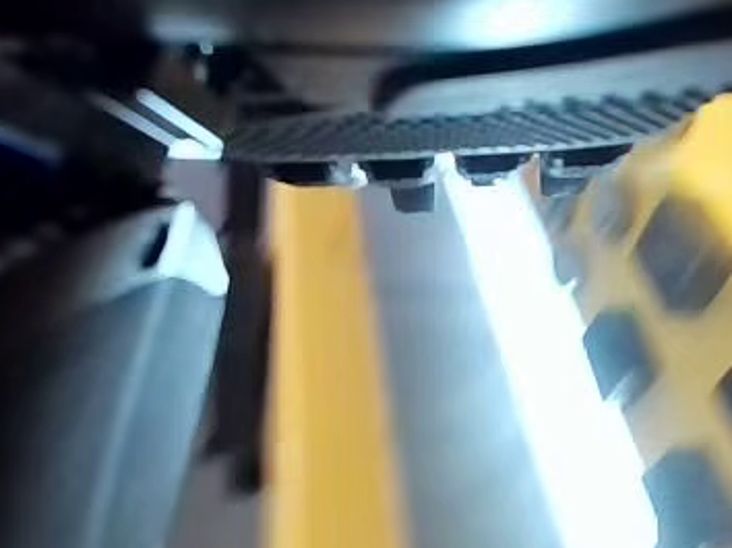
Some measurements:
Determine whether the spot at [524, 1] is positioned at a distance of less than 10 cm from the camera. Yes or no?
yes

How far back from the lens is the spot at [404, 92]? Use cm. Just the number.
6.4

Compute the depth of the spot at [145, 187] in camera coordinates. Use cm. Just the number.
6.2

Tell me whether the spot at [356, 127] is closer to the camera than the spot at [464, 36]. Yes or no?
no

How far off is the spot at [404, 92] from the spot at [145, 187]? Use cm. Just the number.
2.8

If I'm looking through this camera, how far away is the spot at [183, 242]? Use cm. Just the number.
6.8

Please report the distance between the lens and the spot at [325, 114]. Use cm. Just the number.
7.0

